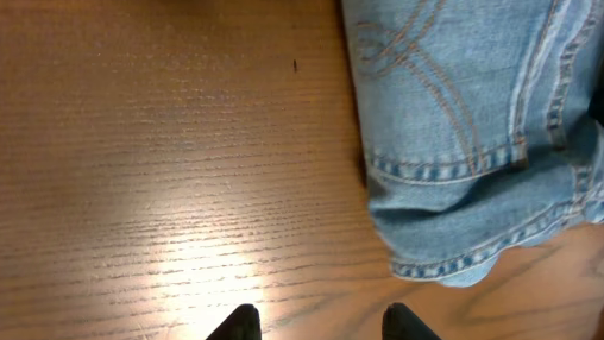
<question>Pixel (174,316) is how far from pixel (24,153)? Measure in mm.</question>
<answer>113 millimeters.</answer>
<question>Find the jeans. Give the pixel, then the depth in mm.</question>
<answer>(474,92), 188 millimeters</answer>
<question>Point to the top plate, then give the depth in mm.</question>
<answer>I don't see the top plate anywhere in the frame.</answer>
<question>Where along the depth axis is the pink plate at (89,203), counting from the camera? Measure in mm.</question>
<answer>I can't see the pink plate here.</answer>
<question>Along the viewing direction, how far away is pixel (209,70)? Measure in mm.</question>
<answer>190 millimeters.</answer>
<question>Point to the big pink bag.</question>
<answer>I'd need a view that shows the big pink bag, and this one doesn't.</answer>
